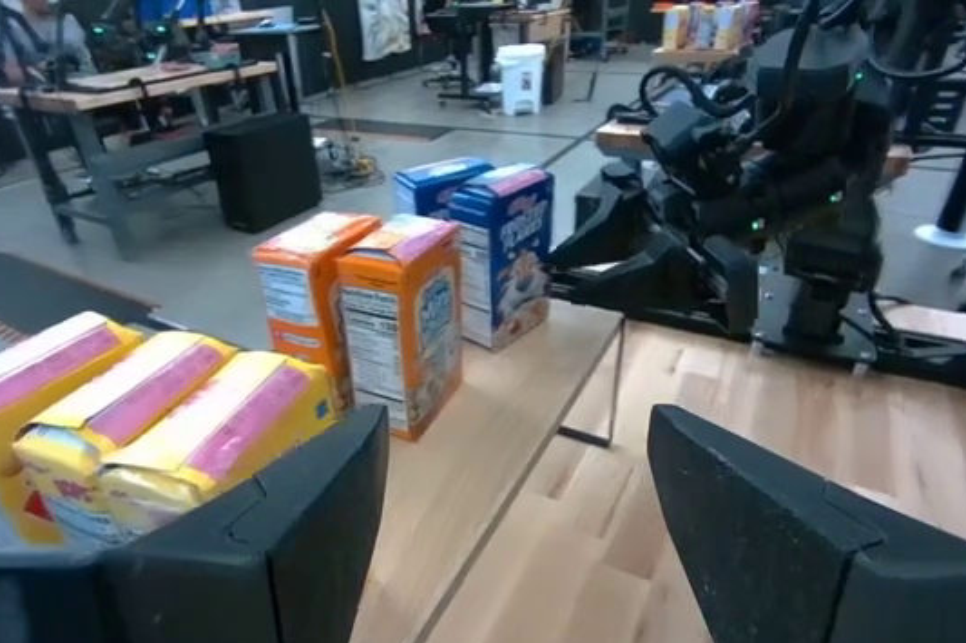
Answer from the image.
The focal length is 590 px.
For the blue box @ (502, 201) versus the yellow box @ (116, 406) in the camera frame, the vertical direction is up.
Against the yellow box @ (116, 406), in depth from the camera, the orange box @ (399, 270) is farther.
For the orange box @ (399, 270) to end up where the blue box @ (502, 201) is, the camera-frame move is 2.3 inches to the right, 2.2 inches up and 3.6 inches forward.
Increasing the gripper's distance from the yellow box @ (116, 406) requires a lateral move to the right.
